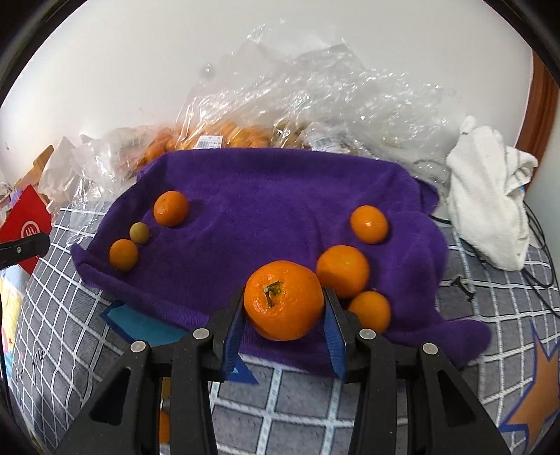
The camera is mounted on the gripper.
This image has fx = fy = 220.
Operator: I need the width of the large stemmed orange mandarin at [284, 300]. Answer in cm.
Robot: 4.0
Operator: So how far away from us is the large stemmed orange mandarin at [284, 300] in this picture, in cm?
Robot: 9.6
